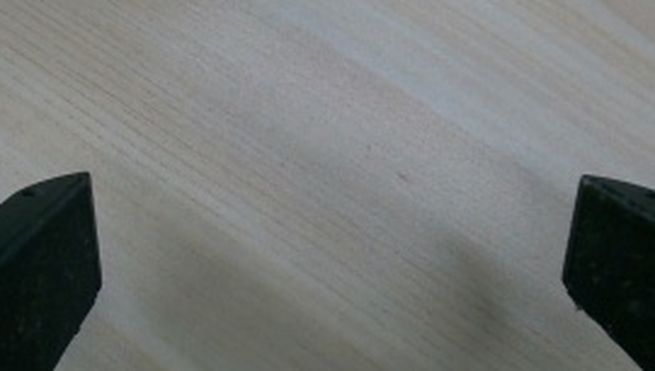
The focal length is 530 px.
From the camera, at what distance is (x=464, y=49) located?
137mm

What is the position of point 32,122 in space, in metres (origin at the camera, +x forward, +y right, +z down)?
(0.123, -0.072, -0.015)

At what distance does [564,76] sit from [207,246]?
0.099 m

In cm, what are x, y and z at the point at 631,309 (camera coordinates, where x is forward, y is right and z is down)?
(8.4, 4.6, 1.9)

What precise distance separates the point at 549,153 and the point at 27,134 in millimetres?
127

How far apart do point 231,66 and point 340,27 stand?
3.0 centimetres

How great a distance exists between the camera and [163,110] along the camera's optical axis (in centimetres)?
12.6

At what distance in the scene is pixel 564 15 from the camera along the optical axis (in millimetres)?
142

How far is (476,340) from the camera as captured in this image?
0.121 meters

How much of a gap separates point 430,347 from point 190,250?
58mm

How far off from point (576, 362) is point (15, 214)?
116 millimetres

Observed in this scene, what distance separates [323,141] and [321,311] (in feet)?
0.130

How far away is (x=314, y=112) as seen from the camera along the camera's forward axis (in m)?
0.130

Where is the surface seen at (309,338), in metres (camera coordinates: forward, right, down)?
(0.118, -0.004, 0.034)

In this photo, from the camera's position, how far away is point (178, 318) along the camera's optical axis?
0.381ft

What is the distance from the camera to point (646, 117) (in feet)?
0.451

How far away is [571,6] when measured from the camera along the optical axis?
143mm

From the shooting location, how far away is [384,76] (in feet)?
0.438
